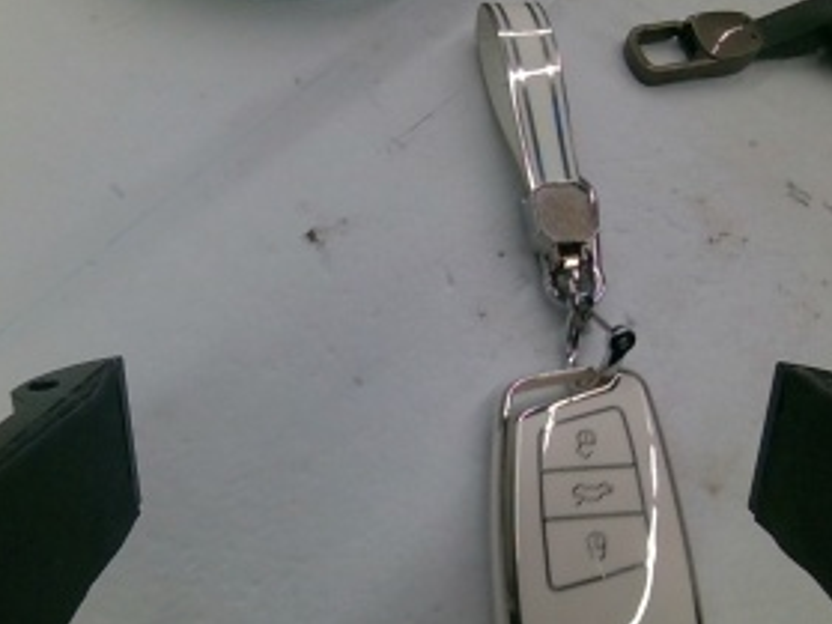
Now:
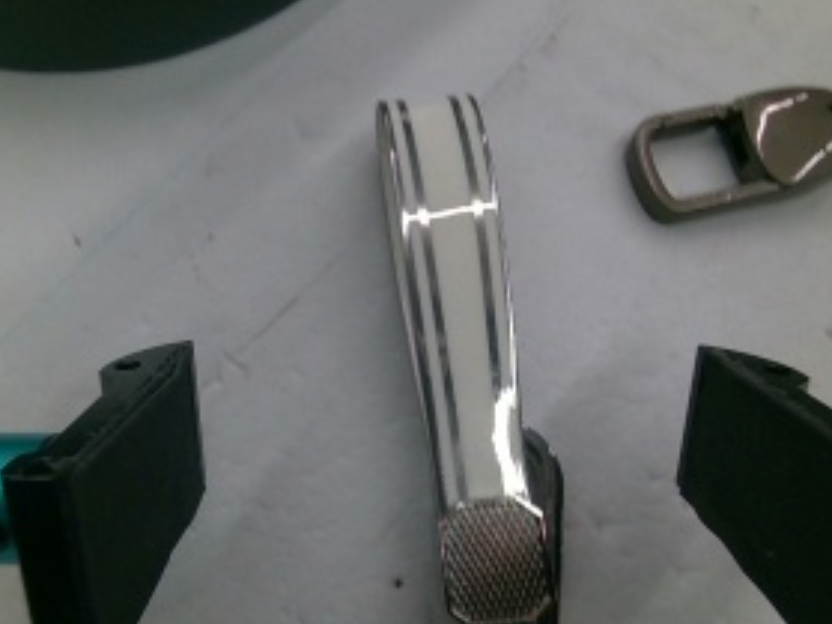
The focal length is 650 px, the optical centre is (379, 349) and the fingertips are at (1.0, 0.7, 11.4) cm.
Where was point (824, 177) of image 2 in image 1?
[744, 62]
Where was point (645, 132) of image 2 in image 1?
[634, 34]
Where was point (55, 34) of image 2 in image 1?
out of view
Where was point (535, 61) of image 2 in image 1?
[566, 2]
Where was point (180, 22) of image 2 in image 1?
out of view
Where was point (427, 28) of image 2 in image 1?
out of view
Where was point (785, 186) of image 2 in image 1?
[720, 60]
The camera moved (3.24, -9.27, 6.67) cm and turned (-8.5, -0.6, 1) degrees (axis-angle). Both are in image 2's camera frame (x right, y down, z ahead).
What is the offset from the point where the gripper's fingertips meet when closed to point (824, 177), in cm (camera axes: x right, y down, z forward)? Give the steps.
Match in image 1: (744, 62)
Lens distortion: small
Corrected for the turn = (744, 62) rotated by (8.5, 0.6, -1) degrees = (778, -72)
Parallax in y = -72 - 177 = -249 px
Pixels from centre = -72 - 349 = -421 px
Depth = (focal length * move down - pixels from centre * move ahead) / parallax = (650 * (-9.27) - (-421) * 6.67) / (-249) = (-6025.5 - (-2808.07)) / (-249) = -3217.43 / (-249) = 12.9 cm
Right of the camera = (x - centre x) * depth / focal length = (824 - 379) * 12.9 / 650 = 8.8 cm
Down from the camera = (y - centre y) * depth / focal length = (177 - 349) * 12.9 / 650 = -3.4 cm
Offset = (right, down, depth) - fingertips = (8.8, -3.4, 12.9) - (1.0, 0.7, 11.4) = (7.8, -4.1, 1.5) cm
If I closed now, would that point be between the fingertips? no
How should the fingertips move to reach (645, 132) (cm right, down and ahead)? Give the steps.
Match in image 1: (634, 34)
Lens distortion: small
Corrected for the turn = (634, 34) rotated by (8.5, 0.6, -1) degrees = (659, -102)
Parallax in y = -102 - 132 = -234 px
Pixels from centre = -102 - 349 = -451 px
Depth = (focal length * move down - pixels from centre * move ahead) / parallax = (650 * (-9.27) - (-451) * 6.67) / (-234) = (-6025.5 - (-3008.17)) / (-234) = -3017.33 / (-234) = 12.9 cm
Right of the camera = (x - centre x) * depth / focal length = (645 - 379) * 12.9 / 650 = 5.3 cm
Down from the camera = (y - centre y) * depth / focal length = (132 - 349) * 12.9 / 650 = -4.3 cm
Offset = (right, down, depth) - fingertips = (5.3, -4.3, 12.9) - (1.0, 0.7, 11.4) = (4.3, -5.0, 1.5) cm
If I closed now, would that point be between the fingertips? no
